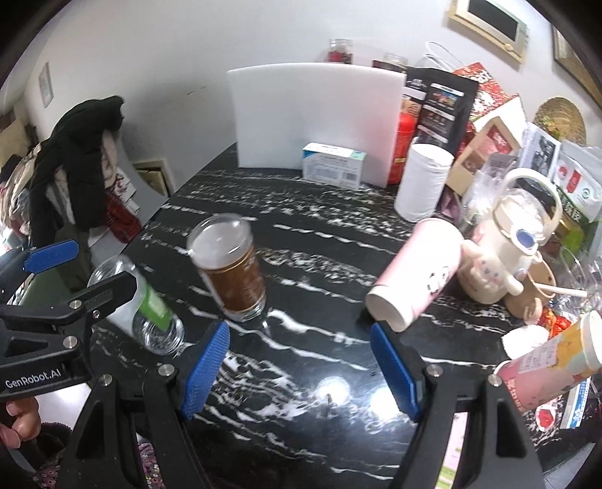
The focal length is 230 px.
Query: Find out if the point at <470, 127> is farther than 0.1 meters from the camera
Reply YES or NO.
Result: YES
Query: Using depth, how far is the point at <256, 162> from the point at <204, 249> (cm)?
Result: About 40.1 centimeters apart.
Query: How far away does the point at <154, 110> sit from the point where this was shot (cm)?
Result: Approximately 69.2 centimeters.
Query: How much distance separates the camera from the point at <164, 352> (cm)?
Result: About 23.9 centimeters from the camera.
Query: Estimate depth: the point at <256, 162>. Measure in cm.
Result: It's roughly 52.6 centimeters from the lens.
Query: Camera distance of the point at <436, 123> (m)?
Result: Roughly 0.346 meters.
